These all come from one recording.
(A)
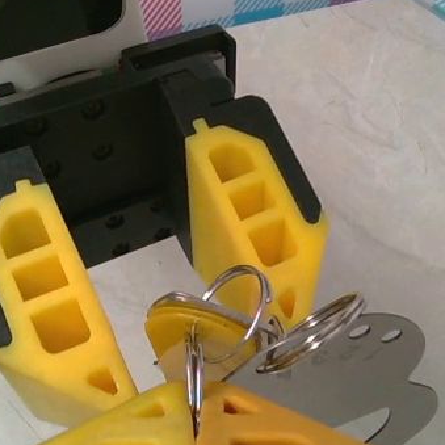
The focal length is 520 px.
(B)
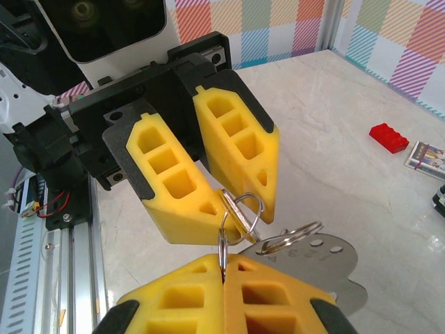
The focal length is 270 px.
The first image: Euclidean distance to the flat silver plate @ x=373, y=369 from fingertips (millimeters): 35
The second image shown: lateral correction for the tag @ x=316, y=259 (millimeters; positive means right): +34
